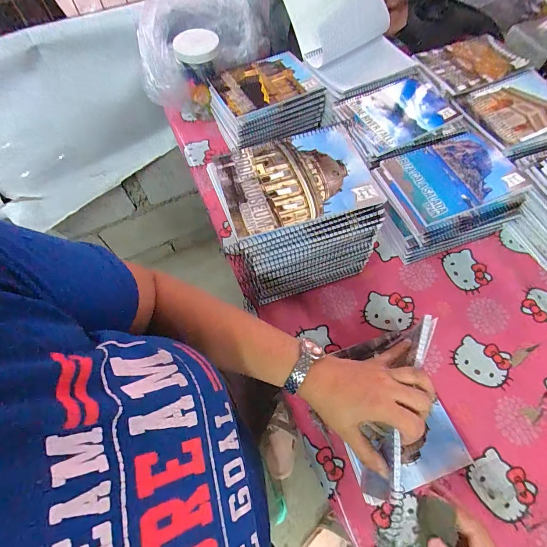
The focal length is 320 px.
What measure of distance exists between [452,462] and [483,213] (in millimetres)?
380

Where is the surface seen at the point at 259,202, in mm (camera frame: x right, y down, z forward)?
(-18, -92, 420)

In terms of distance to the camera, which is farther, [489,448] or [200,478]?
[489,448]

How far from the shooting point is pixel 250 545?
0.774 ft

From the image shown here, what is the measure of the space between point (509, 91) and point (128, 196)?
40.58 inches

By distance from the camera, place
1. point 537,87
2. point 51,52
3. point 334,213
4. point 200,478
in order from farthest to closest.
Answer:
1. point 51,52
2. point 537,87
3. point 334,213
4. point 200,478

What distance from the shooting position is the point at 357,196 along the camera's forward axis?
42.4cm

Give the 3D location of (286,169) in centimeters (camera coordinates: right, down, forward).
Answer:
(1.8, -14.4, 45.0)

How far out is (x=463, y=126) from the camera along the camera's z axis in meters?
0.61

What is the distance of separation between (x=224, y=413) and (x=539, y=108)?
0.77 meters

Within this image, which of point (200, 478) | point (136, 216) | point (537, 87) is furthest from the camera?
point (136, 216)

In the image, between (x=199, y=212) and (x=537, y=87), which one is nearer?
(x=537, y=87)

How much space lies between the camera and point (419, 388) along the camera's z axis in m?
0.34

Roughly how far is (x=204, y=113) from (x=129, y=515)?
79.5 cm

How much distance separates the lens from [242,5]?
2.293ft

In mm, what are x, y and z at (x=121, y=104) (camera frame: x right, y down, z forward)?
(-401, -447, 858)

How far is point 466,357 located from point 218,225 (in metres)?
0.50

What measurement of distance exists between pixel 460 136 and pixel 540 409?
46.7 centimetres

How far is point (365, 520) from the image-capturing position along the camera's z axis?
0.43 m

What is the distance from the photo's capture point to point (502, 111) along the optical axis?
24.30 inches

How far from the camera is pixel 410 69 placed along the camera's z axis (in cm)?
68.7

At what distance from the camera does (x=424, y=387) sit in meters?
0.33
